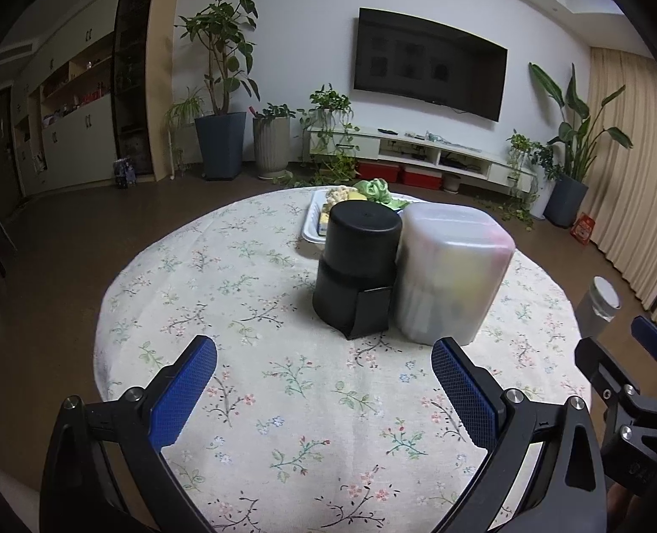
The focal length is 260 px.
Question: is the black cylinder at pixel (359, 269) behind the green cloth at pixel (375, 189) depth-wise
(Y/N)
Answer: N

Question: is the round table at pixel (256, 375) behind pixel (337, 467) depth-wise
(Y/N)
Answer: Y

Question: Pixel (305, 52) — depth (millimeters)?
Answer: Estimated at 1579 millimeters.

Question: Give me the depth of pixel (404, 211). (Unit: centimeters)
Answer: The depth is 24.5 centimeters.

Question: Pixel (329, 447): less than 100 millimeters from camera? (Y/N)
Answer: N

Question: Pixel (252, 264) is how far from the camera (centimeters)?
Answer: Roughly 34.3 centimeters from the viewpoint.

